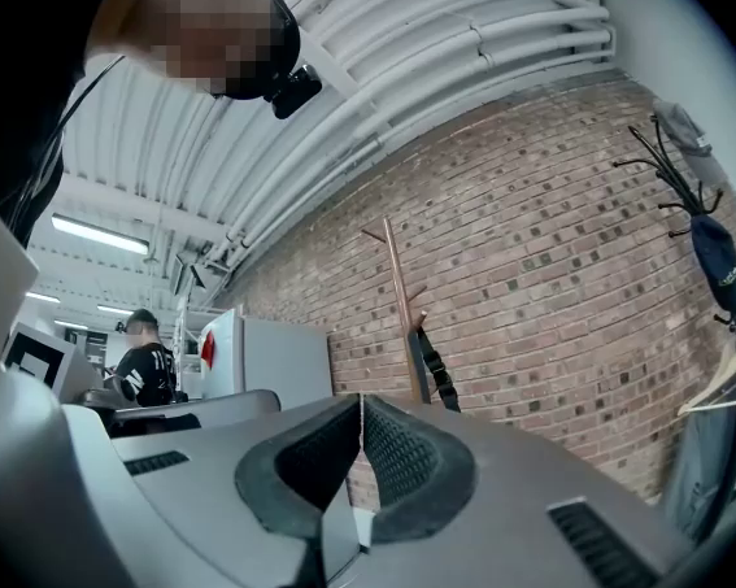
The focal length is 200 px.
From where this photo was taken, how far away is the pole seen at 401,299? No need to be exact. Around 22 in.
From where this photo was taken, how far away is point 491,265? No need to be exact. Around 29 in.
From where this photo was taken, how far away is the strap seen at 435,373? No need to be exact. Around 18 in.
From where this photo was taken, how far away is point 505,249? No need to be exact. Around 28 in.
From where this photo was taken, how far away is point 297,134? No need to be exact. Around 47 in.
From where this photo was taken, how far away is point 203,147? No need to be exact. Around 41 in.
